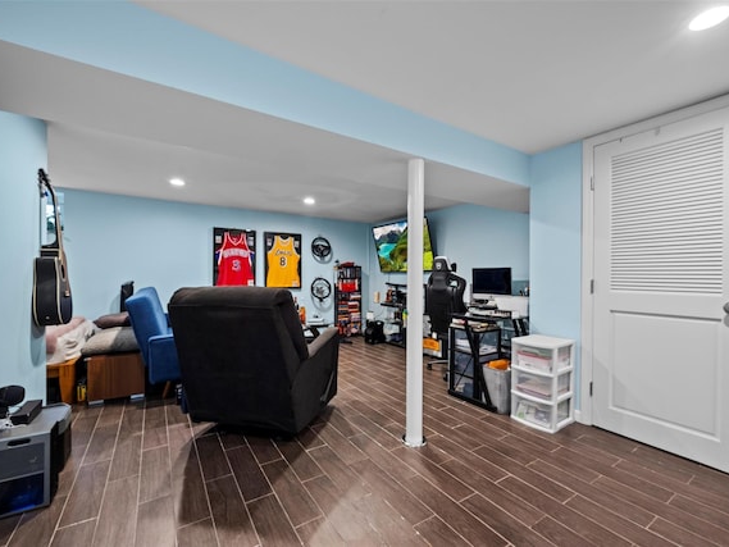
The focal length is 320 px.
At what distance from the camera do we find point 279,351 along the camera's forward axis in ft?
7.13

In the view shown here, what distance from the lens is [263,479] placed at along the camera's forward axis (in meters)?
1.97

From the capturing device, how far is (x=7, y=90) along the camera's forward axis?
154 centimetres

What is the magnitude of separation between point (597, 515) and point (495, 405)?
4.31 ft

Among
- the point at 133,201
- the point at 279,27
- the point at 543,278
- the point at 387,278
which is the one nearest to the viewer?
the point at 279,27

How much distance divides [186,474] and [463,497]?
170 centimetres

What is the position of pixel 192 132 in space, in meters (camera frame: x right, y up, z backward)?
(-1.06, 0.87, -2.00)

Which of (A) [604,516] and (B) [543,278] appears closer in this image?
(A) [604,516]

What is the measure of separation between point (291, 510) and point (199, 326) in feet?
4.24

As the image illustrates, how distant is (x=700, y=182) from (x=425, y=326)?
12.1 feet

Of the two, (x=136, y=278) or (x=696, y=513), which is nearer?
(x=696, y=513)

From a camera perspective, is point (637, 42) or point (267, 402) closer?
point (637, 42)

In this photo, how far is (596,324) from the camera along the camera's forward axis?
2627 millimetres

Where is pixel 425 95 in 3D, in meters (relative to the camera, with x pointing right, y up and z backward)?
(0.41, 1.19, -2.11)

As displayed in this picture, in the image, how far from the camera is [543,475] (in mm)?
1970

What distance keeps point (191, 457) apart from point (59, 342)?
1.99 meters

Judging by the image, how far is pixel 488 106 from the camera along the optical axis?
2234 mm

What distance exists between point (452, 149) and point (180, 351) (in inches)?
102

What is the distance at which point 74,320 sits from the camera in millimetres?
3775

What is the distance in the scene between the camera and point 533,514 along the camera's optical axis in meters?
1.65

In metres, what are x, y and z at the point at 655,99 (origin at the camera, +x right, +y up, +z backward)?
(1.93, 1.16, -2.07)

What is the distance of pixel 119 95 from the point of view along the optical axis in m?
1.59

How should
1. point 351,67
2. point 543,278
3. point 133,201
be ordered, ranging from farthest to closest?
point 133,201
point 543,278
point 351,67
